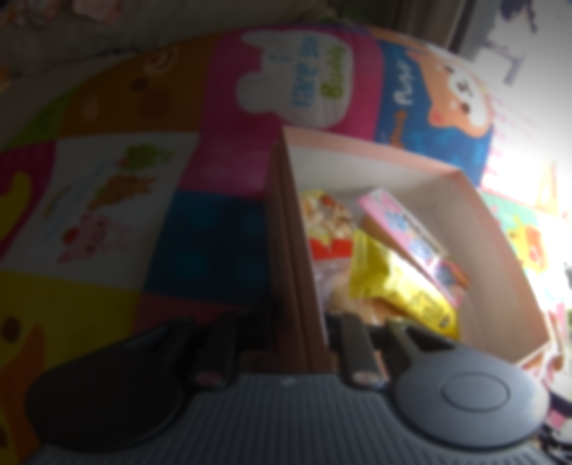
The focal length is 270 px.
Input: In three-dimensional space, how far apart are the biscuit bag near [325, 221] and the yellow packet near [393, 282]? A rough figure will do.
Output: 9 cm.
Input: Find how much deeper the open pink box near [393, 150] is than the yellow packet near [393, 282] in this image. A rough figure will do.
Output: 8 cm.
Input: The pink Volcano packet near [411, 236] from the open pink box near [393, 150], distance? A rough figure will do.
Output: 7 cm.
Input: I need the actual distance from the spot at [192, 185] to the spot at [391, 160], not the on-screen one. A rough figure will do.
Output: 17 cm.
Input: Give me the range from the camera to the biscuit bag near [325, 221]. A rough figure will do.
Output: 20 cm.
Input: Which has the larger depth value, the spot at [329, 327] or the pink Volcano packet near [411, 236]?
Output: The pink Volcano packet near [411, 236].
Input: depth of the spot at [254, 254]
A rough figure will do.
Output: 19 cm.
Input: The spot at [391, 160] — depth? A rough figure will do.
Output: 21 cm.
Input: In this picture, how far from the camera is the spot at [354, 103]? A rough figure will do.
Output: 27 cm.
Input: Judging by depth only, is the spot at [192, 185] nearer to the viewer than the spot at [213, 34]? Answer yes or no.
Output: Yes.
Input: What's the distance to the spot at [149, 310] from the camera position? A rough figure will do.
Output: 15 cm.
